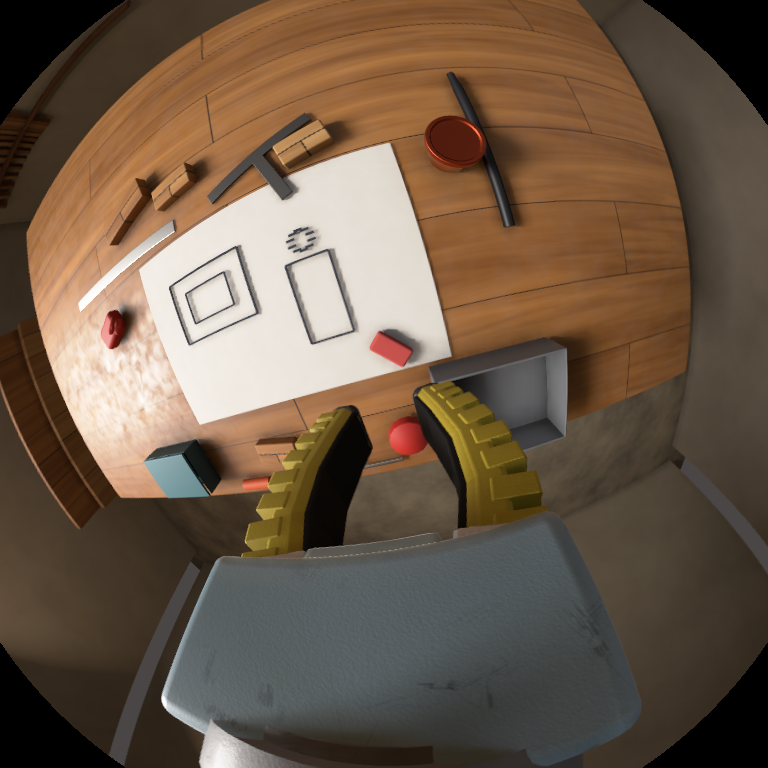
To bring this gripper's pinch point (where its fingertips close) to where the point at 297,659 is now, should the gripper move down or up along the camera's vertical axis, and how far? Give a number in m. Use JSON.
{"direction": "down", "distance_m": 0.024}

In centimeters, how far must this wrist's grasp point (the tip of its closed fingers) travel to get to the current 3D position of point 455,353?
25.4

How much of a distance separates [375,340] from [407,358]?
0.154ft

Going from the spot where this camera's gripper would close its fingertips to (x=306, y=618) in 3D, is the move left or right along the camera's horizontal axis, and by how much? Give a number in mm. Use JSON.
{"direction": "left", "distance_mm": 17}

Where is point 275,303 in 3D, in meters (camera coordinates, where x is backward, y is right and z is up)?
(-0.342, -0.145, 0.107)

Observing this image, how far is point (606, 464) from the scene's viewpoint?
1383mm

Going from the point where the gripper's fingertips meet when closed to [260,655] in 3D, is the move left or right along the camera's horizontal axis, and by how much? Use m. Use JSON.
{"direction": "left", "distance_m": 0.025}

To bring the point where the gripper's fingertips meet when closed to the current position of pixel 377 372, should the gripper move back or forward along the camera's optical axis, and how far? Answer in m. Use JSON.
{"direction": "forward", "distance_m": 0.238}

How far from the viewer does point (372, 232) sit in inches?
12.08

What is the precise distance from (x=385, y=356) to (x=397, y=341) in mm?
25

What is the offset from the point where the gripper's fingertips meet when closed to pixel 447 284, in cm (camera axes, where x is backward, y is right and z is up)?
(-19.3, 7.7, 14.6)

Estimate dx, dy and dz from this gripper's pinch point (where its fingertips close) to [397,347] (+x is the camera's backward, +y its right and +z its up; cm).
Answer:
(-21.0, 1.3, 6.6)

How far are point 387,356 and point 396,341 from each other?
0.022 meters

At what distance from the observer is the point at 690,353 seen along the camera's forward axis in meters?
1.062

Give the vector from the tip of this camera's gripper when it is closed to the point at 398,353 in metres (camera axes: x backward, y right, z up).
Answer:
(-0.213, 0.015, 0.059)

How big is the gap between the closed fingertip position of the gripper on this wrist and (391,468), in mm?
327

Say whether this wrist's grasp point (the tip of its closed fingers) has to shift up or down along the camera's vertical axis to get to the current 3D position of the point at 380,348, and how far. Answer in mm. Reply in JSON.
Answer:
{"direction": "up", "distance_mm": 65}

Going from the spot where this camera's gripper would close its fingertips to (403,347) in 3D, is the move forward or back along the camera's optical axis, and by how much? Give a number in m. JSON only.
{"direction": "forward", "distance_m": 0.210}

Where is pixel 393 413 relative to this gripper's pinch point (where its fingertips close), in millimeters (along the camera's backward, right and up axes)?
(-265, 10, -23)

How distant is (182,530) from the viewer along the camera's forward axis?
5.826 feet
